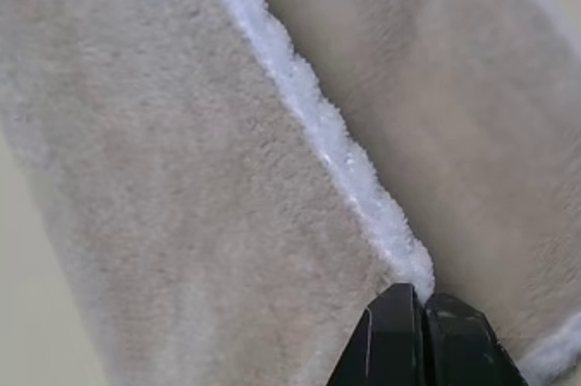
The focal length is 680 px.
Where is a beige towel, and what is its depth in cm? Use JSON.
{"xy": [227, 230], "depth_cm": 16.6}
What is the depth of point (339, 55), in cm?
20.3
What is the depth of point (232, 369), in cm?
15.8
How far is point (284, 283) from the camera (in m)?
0.160
